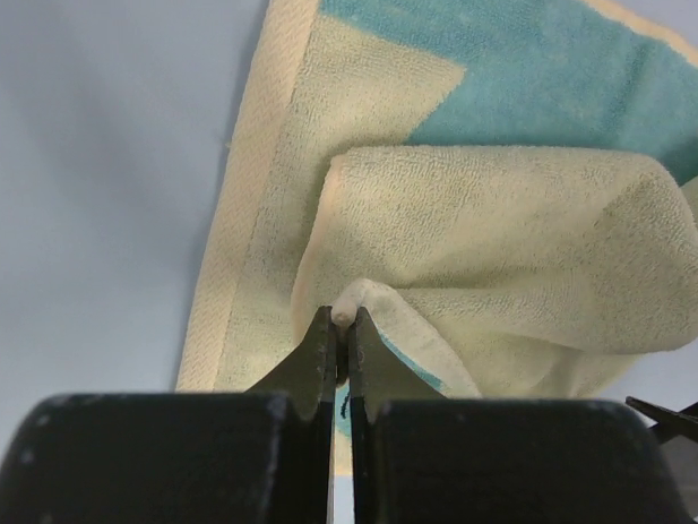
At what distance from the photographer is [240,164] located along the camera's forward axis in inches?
5.67

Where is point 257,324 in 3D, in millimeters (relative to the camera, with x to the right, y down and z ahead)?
(-35, 23, 167)

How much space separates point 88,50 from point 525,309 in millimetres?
183

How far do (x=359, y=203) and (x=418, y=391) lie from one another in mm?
89

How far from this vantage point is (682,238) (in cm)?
18.2

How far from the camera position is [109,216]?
0.137m

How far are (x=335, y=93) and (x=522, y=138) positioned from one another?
0.262 ft

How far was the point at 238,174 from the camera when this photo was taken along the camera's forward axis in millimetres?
145

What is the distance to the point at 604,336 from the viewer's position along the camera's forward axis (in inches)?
8.00

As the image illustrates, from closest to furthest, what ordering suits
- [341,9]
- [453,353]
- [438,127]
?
[341,9] < [438,127] < [453,353]

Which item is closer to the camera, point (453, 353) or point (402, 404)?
point (402, 404)

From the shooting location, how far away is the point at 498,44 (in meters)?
0.155

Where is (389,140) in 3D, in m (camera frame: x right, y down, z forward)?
(0.014, -0.044, 0.157)

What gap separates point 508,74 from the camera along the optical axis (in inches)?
6.30

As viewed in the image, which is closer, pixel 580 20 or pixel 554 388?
pixel 580 20

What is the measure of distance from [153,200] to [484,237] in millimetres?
124

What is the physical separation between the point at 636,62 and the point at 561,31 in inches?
1.68

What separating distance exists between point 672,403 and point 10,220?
38.1 centimetres

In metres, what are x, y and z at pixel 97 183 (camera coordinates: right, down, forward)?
(-0.077, -0.024, 0.133)

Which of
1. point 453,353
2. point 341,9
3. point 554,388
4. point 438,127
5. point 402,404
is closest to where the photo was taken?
point 402,404

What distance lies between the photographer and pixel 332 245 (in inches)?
6.38

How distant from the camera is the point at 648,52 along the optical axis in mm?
179

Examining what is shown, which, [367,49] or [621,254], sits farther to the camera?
[621,254]
